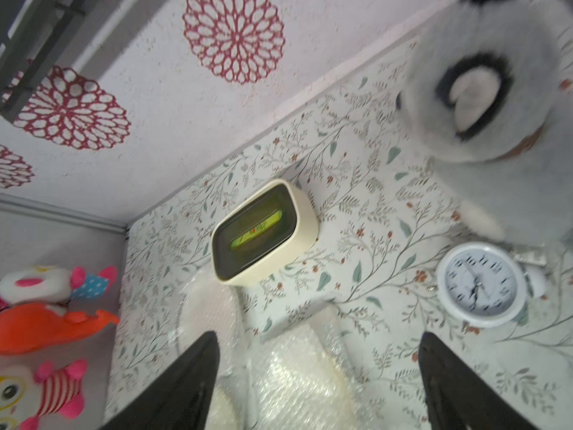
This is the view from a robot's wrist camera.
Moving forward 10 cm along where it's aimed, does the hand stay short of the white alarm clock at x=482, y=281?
yes

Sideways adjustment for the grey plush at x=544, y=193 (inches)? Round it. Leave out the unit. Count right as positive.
8

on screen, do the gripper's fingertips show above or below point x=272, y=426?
above

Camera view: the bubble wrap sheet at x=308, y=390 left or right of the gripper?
left

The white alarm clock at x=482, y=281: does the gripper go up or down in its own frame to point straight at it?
down

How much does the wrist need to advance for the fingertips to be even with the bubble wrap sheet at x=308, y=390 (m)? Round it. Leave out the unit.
0.15

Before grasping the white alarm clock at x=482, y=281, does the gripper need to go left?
no

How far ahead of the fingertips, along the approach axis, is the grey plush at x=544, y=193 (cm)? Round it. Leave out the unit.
14

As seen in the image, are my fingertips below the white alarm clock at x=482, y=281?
yes

